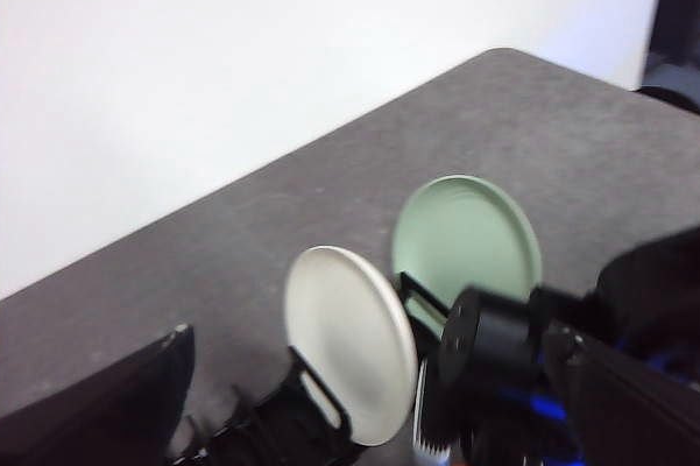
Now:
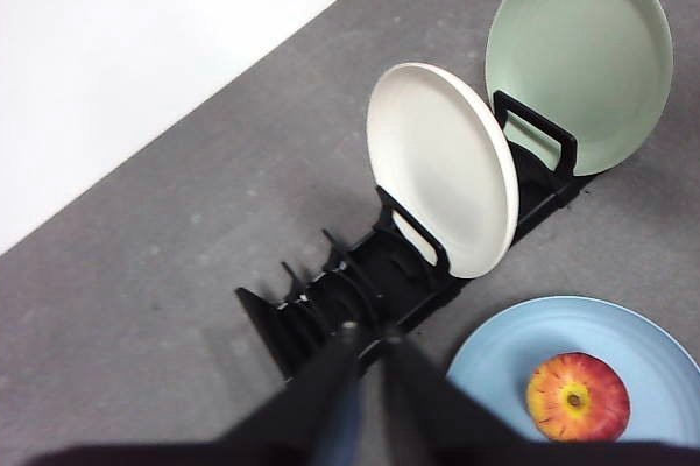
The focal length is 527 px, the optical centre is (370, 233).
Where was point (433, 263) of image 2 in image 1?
[336, 427]
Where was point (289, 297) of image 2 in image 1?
[187, 452]
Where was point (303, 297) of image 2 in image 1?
[201, 453]
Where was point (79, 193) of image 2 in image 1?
out of view
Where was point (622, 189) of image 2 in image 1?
hidden
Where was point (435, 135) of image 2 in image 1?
[348, 307]
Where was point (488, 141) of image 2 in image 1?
[393, 320]
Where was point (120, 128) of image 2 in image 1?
[31, 255]
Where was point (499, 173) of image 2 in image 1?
[400, 349]
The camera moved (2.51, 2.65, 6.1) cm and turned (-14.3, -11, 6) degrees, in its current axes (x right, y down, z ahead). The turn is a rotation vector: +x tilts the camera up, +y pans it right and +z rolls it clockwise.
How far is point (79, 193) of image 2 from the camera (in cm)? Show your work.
Match in image 1: out of view, so can't triangulate
Estimated depth ≈ 79.9 cm
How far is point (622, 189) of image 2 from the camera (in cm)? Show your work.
Match in image 1: hidden, so can't triangulate
Estimated depth ≈ 52.5 cm
